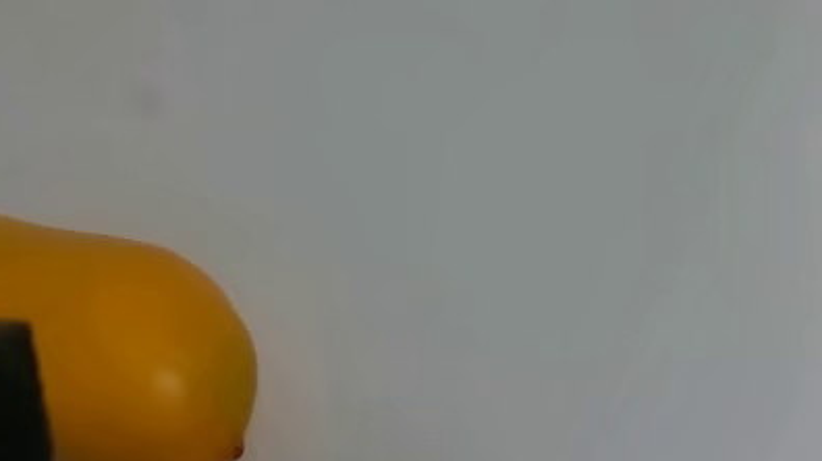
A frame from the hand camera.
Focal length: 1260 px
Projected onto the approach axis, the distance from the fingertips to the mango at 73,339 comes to 195 mm.
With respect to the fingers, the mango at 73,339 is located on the left.
